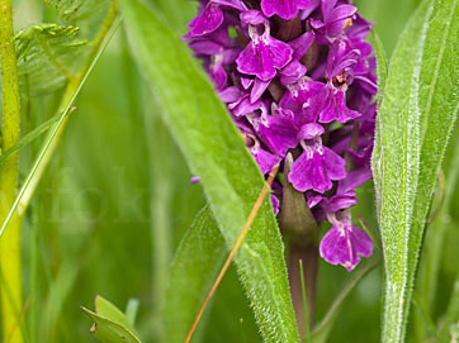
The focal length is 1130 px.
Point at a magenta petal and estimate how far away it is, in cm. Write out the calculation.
Location: (345, 242)
Edges: (336, 213), (351, 270)
Size in pixels = √((351 − 336)² + (270 − 213)²) = 59 px
Physical size ≈ 1.2 cm
Distance from the camera = focal length × physical size ÷ size in pixels = 1130 × 1.2 ÷ 59 = 23.0 cm
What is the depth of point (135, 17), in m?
0.191
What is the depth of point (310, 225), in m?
0.233
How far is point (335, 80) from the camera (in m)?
0.226
